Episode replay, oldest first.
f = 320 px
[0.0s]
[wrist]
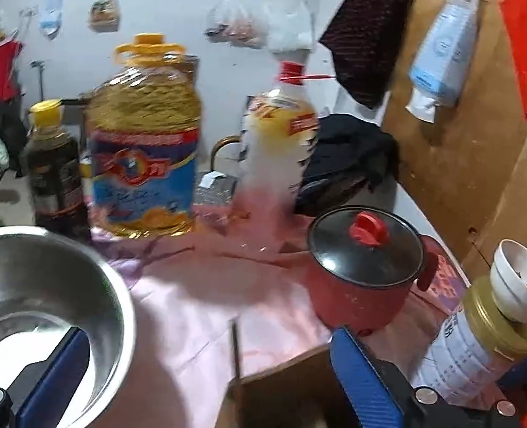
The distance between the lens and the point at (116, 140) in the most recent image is 377 millimeters.
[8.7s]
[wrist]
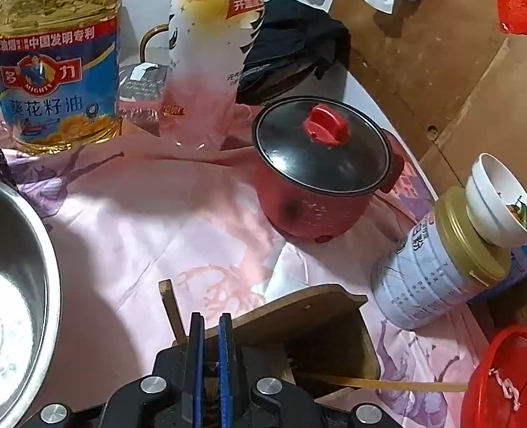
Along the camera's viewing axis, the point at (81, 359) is 259 millimeters out.
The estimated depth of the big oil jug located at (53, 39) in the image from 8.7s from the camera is 236 millimeters.
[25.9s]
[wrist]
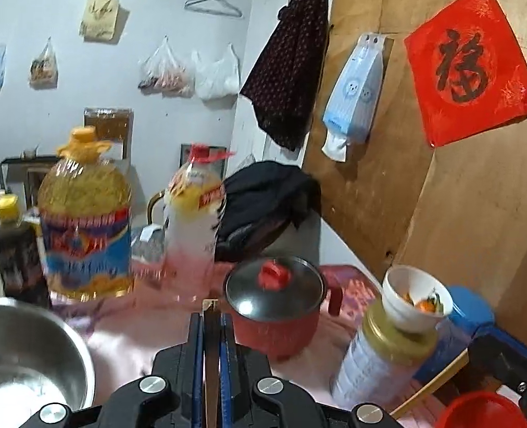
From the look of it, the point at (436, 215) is 689 millimeters from the camera.
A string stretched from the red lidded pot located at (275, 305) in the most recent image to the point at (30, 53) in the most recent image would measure 2512 millimeters.
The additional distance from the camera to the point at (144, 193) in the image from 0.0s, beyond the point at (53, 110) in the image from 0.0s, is 135 millimeters.
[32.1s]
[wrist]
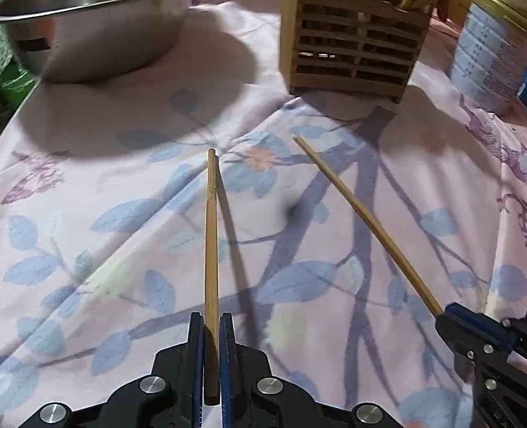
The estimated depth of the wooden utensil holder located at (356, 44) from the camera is 281 millimeters.
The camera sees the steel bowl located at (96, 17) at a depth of 221 millimeters.
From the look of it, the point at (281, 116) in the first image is 397 millimeters from the camera.
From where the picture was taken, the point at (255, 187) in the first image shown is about 455 millimeters away.
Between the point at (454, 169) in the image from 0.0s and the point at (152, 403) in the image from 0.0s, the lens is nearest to the point at (152, 403) in the image from 0.0s.
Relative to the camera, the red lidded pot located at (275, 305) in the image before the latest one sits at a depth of 475 millimeters.
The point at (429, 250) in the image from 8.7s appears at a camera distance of 342 millimeters.
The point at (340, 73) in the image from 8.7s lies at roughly 976 millimeters from the camera.
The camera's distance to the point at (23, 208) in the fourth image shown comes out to 209 millimeters.
